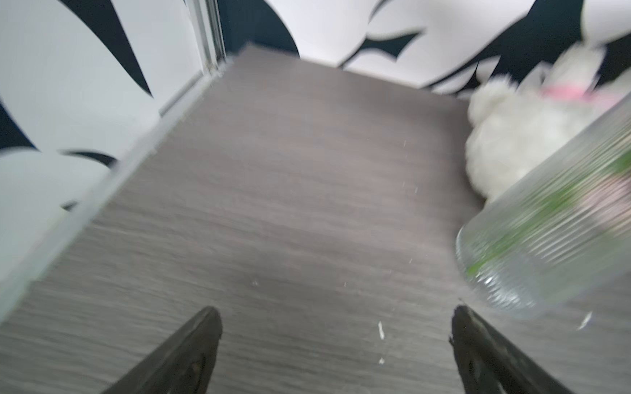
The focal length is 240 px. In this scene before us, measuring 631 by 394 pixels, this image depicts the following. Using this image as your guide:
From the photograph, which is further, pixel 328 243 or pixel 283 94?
pixel 283 94

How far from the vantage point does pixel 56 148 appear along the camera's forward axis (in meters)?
0.252

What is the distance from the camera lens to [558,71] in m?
0.264

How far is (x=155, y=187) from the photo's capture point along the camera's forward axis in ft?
0.782

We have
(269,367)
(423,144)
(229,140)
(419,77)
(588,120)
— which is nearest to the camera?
(269,367)

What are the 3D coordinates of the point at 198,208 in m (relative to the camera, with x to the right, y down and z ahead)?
(-0.106, 0.009, 0.229)

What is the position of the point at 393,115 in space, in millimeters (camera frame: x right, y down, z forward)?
(118, -116, 352)

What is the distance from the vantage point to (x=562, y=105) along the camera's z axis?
0.205 metres

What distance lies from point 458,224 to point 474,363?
0.606ft

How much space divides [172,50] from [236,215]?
28.5cm

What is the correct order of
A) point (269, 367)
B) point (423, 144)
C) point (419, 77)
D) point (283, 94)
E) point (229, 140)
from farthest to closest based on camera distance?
point (419, 77)
point (283, 94)
point (423, 144)
point (229, 140)
point (269, 367)

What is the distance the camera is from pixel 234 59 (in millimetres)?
392

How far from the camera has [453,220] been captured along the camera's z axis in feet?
0.802

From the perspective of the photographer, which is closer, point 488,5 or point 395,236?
point 395,236

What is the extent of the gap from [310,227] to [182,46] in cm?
34.2

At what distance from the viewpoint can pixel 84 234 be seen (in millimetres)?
205

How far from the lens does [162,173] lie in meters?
0.248

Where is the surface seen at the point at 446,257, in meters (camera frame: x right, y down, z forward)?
(0.122, 0.052, 0.220)

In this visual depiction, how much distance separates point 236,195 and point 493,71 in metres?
0.449

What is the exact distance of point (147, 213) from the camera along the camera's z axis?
0.725ft

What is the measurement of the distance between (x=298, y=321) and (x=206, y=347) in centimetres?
10.1

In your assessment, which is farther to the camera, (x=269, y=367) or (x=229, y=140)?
(x=229, y=140)

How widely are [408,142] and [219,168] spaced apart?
0.236 m
